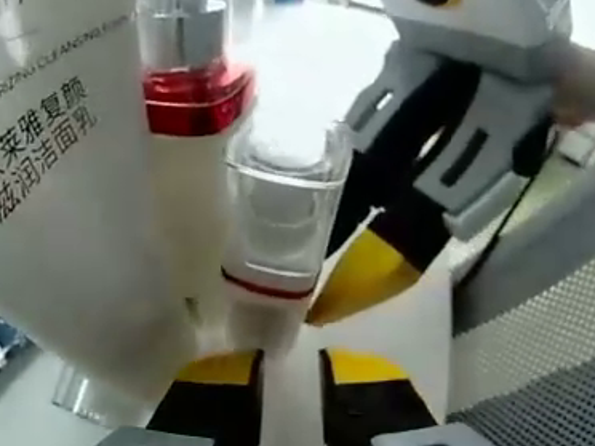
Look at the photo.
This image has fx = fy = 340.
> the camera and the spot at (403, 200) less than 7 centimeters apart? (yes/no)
No
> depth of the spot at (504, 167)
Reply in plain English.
About 9.7 centimeters from the camera.
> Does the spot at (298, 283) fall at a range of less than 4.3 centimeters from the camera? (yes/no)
No
